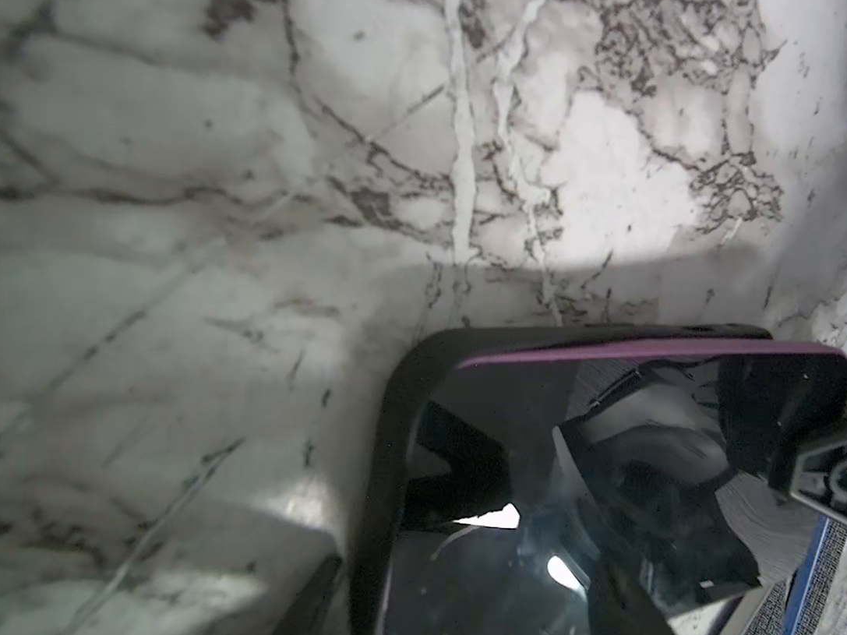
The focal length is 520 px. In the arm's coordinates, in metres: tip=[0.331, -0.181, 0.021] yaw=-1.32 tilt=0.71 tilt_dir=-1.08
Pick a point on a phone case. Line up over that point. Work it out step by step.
Phone case: at (386, 452)
Spot straight below the gripper: (442, 567)
Offset right in the picture: about -0.006 m
Offset up in the picture: about 0.023 m
Picture right, in the arm's axes = (cos(yaw), sin(yaw)) = (cos(-1.32), sin(-1.32)) = (0.248, -0.969)
Picture up, in the arm's axes = (-sin(yaw), cos(yaw)) = (0.969, 0.248)
Move = offset right * picture right + offset up * picture up = -0.006 * (0.248, -0.969) + 0.023 * (0.969, 0.248) = (0.021, 0.012) m
Goal = tip + move = (0.331, -0.181) + (0.021, 0.012) = (0.352, -0.169) m
Length of the move = sqrt(0.021^2 + 0.012^2) = 0.024 m
Lined up before moving (within 0.02 m)? 0.024 >= 0.02, so no
